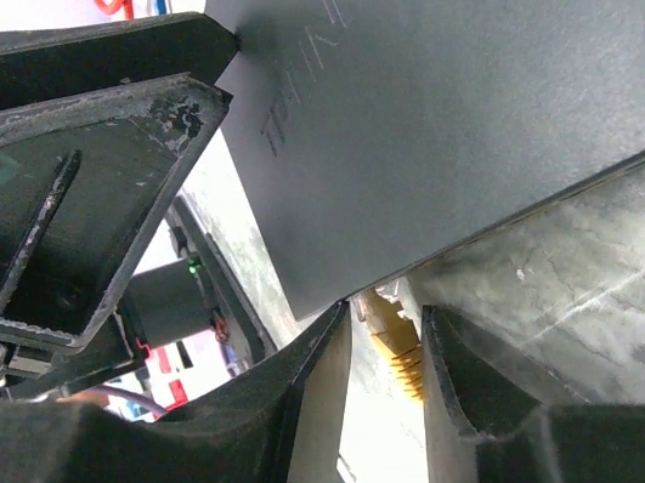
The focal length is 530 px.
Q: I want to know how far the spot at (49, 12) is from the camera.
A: approximately 22.6 inches
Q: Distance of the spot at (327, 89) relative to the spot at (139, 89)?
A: approximately 1.7 inches
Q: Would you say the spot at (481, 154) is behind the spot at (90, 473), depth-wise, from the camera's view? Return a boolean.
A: true
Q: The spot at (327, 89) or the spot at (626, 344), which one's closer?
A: the spot at (626, 344)
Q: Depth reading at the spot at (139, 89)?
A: approximately 4.9 inches
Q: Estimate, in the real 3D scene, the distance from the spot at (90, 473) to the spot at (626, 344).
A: approximately 3.4 inches
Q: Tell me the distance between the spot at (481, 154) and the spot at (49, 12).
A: approximately 24.4 inches
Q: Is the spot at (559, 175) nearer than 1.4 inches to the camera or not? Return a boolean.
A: false
